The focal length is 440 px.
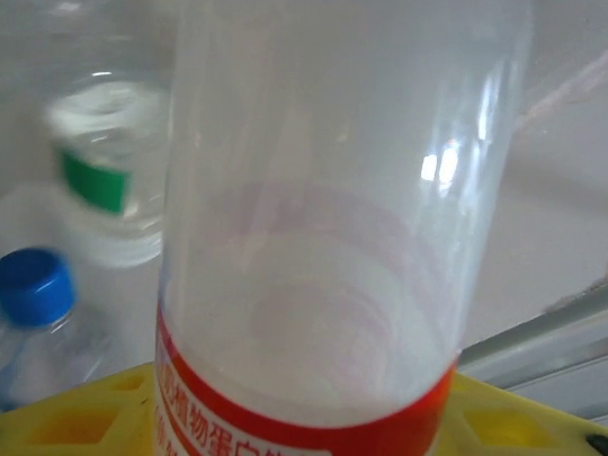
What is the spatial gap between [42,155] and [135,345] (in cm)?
10.9

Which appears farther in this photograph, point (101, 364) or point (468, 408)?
point (101, 364)

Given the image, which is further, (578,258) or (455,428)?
(578,258)

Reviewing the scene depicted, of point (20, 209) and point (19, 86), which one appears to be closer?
point (19, 86)

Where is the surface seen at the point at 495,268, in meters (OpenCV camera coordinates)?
(0.065, 0.014, 0.153)

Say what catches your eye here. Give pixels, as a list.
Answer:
- clear red-labelled bottle (331,298)

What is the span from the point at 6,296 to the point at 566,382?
0.720 feet

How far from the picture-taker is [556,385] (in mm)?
175

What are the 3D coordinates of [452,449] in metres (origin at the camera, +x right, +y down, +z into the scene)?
(0.021, 0.032, 0.064)

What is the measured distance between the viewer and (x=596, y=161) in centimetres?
12.7

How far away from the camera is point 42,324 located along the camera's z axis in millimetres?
174

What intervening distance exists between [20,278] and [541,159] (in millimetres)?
188

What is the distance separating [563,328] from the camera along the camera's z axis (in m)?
0.162

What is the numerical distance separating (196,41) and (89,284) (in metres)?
0.137

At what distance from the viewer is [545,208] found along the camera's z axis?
137 millimetres

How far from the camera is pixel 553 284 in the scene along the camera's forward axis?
0.496 feet

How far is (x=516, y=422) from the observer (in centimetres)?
7.2

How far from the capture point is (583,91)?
0.387 feet
